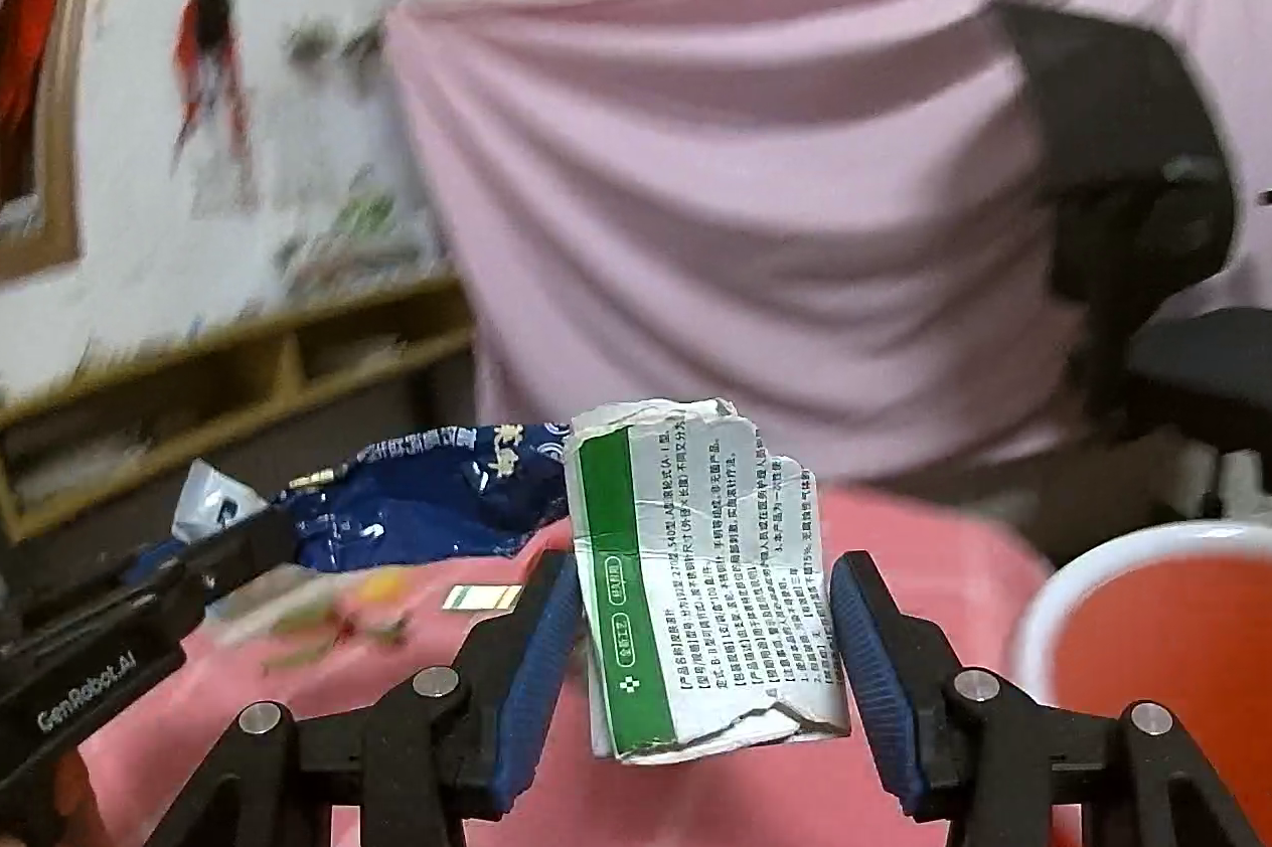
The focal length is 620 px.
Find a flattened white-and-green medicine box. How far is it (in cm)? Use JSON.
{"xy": [704, 588], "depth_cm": 10.5}
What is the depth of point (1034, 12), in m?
0.651
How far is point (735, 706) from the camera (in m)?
0.094
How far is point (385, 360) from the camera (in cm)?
102.6
